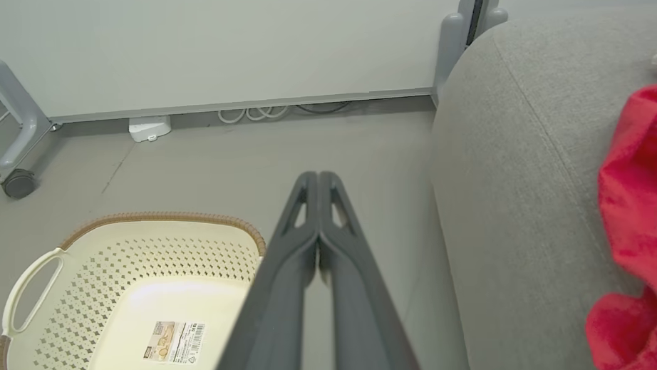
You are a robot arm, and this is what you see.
What is the depth value of point (164, 268) in inches?
21.5 in
What is the depth value of point (154, 245) in inches?
20.1 in
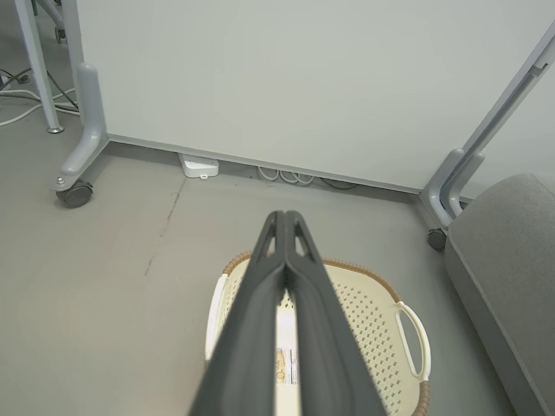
What is the depth value of point (399, 283) in inches?
26.4 in
What is the depth value of point (529, 110) in inches?
27.0 in
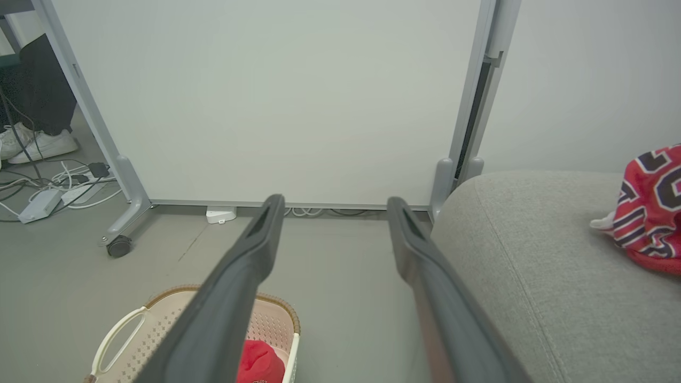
What is the depth value of point (298, 218) in inches?
34.6 in
What is the depth value of point (130, 29) in inches?
22.1 in
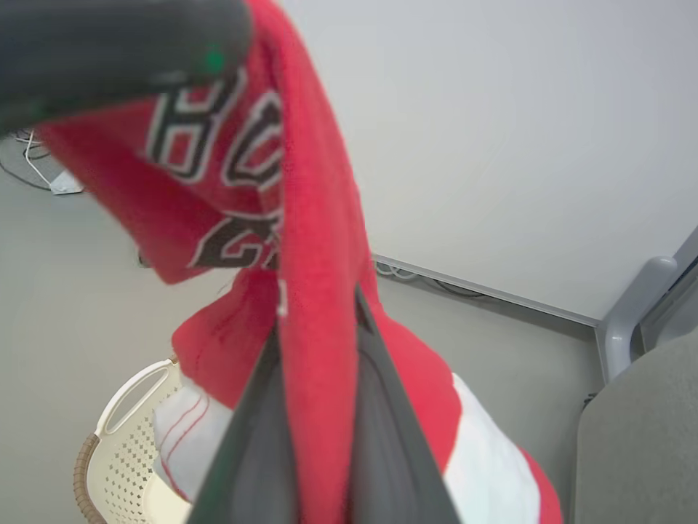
What is the depth value of point (92, 459) in inches?
14.2 in
What is the depth value of point (627, 94) in inches?
17.5 in
